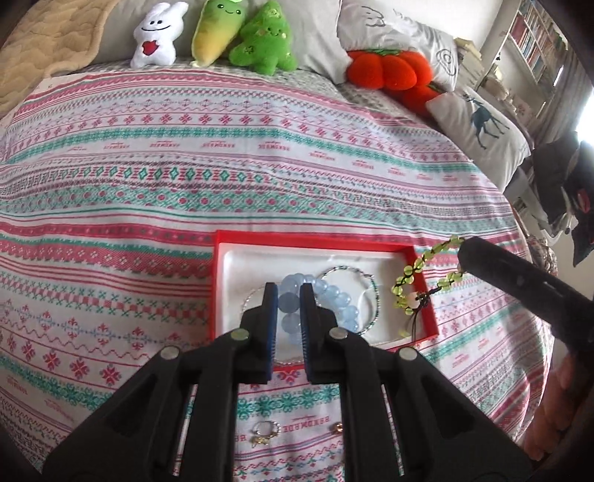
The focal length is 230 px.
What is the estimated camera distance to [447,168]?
14.66 inches

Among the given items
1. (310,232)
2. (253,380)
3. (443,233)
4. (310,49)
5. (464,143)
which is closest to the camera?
(253,380)

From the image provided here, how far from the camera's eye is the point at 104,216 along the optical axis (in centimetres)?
16.5

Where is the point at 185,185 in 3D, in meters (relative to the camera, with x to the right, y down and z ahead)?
(-0.103, -0.050, 0.212)

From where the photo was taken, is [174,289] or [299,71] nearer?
[174,289]

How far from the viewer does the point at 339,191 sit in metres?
0.287

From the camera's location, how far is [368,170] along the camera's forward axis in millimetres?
334

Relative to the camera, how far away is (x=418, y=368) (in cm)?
5.4

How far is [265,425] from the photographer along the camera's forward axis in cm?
13.1

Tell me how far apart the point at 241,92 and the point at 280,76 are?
0.238 metres

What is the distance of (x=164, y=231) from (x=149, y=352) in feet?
0.349

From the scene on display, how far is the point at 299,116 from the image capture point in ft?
1.051

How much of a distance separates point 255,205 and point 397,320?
17.2 centimetres

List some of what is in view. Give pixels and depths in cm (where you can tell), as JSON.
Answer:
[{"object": "red tray", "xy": [428, 321], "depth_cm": 16.4}, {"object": "deer pillow", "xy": [483, 128]}, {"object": "striped bedspread", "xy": [260, 167], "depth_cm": 26.1}]

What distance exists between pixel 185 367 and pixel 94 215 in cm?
19.3

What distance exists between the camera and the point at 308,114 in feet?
1.080

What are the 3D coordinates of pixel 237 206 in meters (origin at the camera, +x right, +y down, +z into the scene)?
(-0.048, -0.027, 0.219)

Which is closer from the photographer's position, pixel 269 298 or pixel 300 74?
pixel 269 298
